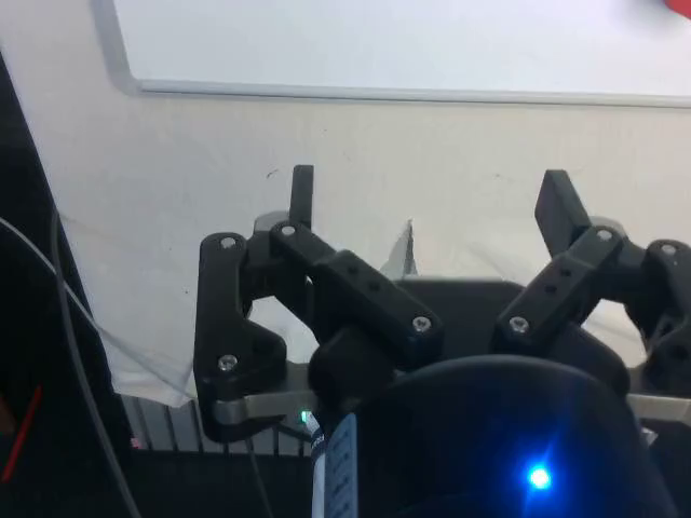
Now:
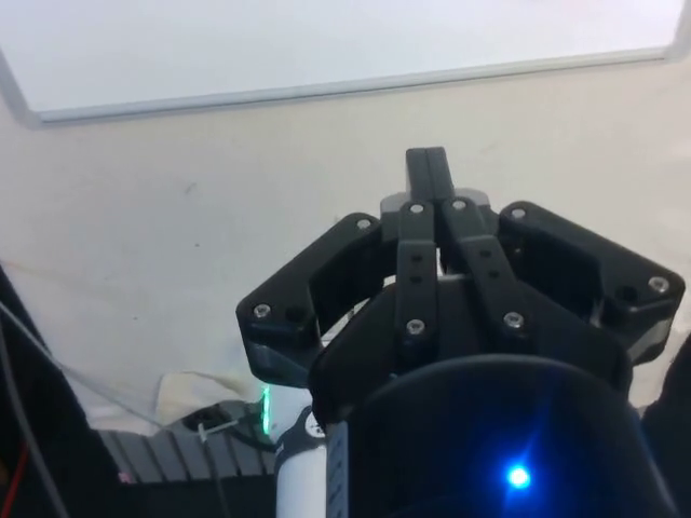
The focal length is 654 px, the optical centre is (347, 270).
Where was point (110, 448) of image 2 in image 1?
[129, 413]
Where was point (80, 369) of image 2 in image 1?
[119, 335]
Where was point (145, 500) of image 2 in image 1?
[154, 467]
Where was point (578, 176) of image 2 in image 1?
[654, 207]
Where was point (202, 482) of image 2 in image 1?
[213, 456]
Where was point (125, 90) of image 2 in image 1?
[233, 69]
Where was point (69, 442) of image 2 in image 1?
[82, 402]
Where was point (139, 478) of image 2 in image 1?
[151, 445]
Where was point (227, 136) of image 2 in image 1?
[322, 127]
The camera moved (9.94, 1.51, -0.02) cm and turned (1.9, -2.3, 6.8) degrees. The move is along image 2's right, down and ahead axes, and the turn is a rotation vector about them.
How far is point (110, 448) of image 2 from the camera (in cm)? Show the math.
Match in image 1: (129, 413)
Lens distortion: small
Corrected for the turn = (129, 413) rotated by (-1.9, 2.3, -6.8) degrees = (176, 457)
Parallax in x = 176 - 110 = 66 px
Pixels from centre = 176 - 347 = -171 px
Depth = (focal length * move right - pixels from centre * move ahead) / parallax = (654 * 9.94 - (-171) * (-0.02)) / 66 = (6500.76 - 3.42) / 66 = 6497.34 / 66 = 98.4 cm
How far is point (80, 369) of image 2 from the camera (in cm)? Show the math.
Match in image 1: (119, 335)
Lens distortion: small
Corrected for the turn = (119, 335) rotated by (-1.9, 2.3, -6.8) degrees = (157, 381)
Parallax in x = 157 - 80 = 77 px
Pixels from centre = 157 - 347 = -190 px
Depth = (focal length * move right - pixels from centre * move ahead) / parallax = (654 * 9.94 - (-190) * (-0.02)) / 77 = (6500.76 - 3.8) / 77 = 6496.96 / 77 = 84.4 cm
